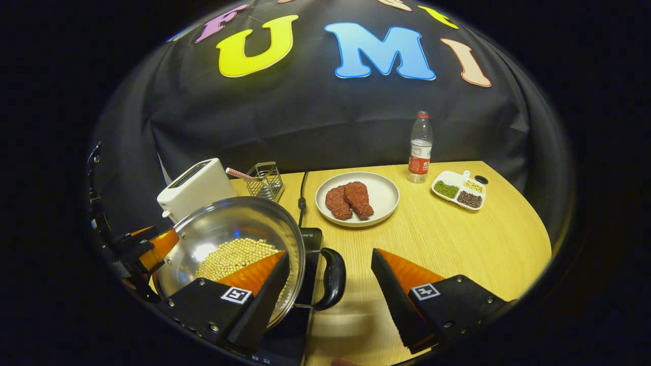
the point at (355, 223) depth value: 12.0 in.
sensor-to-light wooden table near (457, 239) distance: 9.3 in.
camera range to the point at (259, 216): 9.2 in.
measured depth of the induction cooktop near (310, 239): 9.9 in.
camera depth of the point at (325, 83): 16.2 in.
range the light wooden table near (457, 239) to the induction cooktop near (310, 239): 11.7 in.
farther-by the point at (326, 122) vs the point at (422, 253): 9.8 in.
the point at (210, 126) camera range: 18.7 in.
